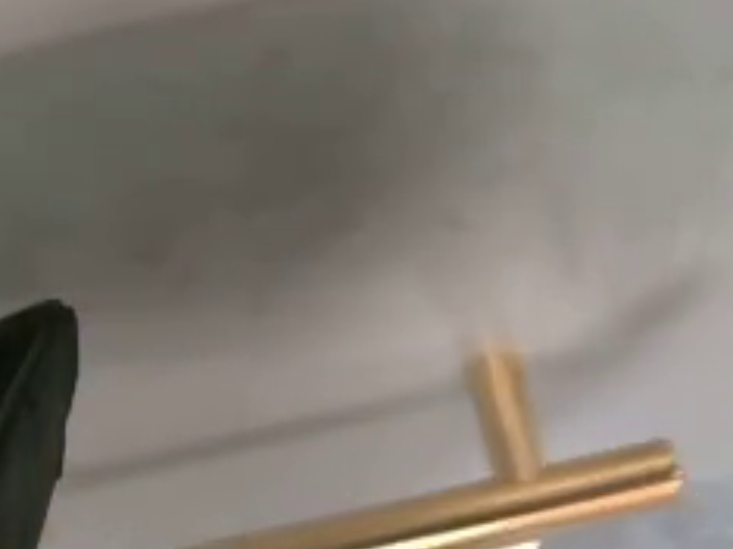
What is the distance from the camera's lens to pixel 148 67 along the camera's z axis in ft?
0.441

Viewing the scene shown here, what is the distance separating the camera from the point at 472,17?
14.0cm

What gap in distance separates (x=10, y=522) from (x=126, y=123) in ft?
0.197

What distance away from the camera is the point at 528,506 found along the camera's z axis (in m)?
0.202

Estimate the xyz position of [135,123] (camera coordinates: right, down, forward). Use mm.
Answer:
(-31, -20, 143)

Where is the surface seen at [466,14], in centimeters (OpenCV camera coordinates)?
(1.4, -3.5, 13.9)

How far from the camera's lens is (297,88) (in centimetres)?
14.5

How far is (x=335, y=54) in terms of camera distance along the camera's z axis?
0.460 ft

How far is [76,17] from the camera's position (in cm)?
12.4

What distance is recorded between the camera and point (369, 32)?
5.43 inches

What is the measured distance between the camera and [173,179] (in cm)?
15.6

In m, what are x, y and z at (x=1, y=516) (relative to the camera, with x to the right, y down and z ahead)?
(-0.036, 0.024, 0.101)

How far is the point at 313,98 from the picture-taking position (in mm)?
147
